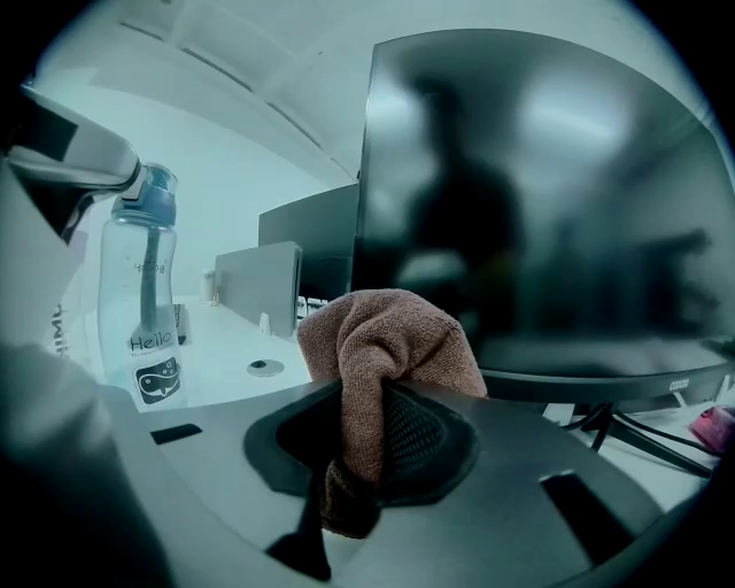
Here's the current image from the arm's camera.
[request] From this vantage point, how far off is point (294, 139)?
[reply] 2.07 metres
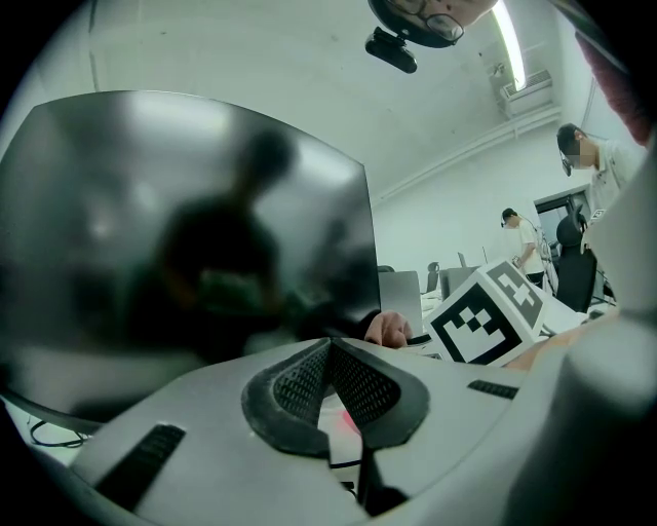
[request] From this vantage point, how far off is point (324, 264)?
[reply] 0.20 metres
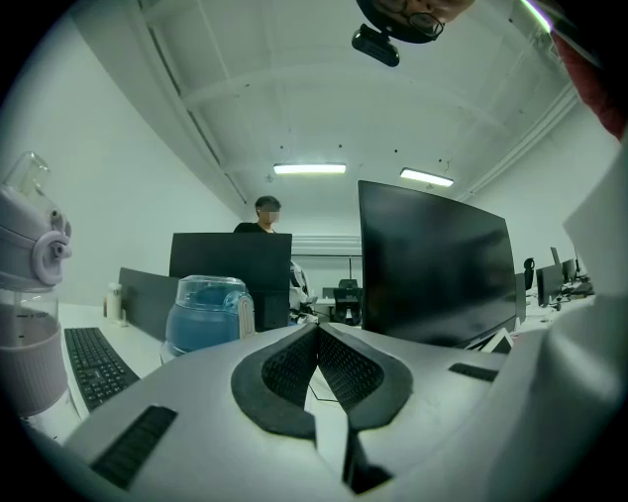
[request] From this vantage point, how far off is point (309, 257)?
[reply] 3.68 metres
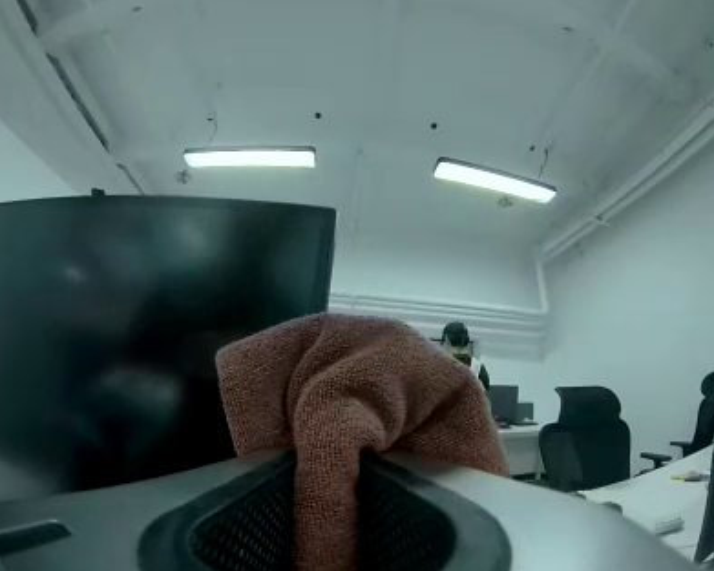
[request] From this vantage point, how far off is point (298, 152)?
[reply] 2.04 metres
